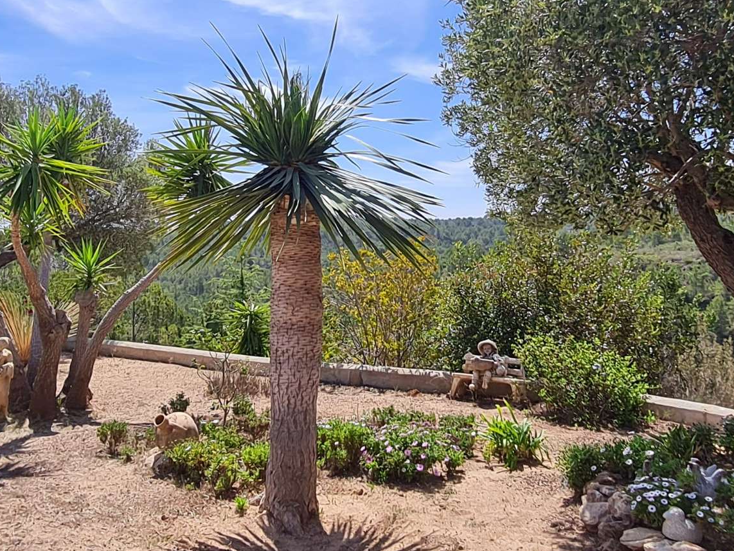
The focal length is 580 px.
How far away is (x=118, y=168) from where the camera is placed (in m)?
12.4

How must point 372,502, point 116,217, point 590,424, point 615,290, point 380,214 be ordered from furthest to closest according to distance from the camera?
point 116,217 > point 615,290 > point 590,424 > point 372,502 > point 380,214

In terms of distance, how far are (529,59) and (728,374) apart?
361 inches

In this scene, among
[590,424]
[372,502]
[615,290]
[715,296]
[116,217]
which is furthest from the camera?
[715,296]

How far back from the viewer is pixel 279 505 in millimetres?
4104

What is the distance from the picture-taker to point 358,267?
1027 cm

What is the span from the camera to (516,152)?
183 inches

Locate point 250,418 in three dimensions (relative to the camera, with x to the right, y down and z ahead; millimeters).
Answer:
(-1311, 1605, 6509)

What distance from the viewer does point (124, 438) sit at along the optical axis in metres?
6.01

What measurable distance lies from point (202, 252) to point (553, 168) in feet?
8.81

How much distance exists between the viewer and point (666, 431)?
6.68 meters

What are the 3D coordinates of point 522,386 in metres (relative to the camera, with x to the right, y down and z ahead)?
(2.08, 1.47, 7.77)

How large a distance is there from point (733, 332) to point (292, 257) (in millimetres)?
28004

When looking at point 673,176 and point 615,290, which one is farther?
point 615,290

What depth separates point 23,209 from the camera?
598cm

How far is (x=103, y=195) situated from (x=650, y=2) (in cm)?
1141

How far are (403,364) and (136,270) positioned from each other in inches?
289

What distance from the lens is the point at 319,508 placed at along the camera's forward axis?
441 cm

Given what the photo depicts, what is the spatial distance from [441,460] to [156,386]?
17.9ft

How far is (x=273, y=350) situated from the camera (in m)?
4.07

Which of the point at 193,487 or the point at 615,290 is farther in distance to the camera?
the point at 615,290

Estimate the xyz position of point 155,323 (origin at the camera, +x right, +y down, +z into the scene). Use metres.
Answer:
(-7.90, 1.77, 21.53)
